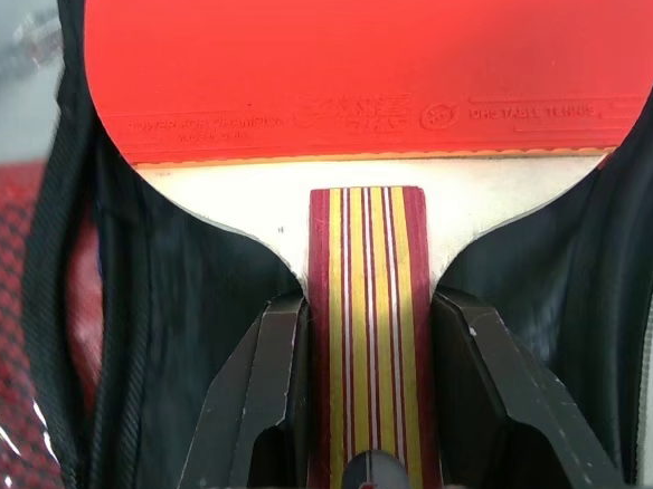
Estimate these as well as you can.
- Tell me how far into the scene the spot at column 513, row 94 sits, measured from the camera. Give it in centimetres.
- Depth: 10.3 cm.
- What's the camera depth reading for the spot at column 642, row 309, in centimetres?
- About 11.0 cm.
- Measure the spot at column 513, row 94 to the spot at column 369, row 432, straight line. Give it in centimetres.
- Looks like 8.1 cm.
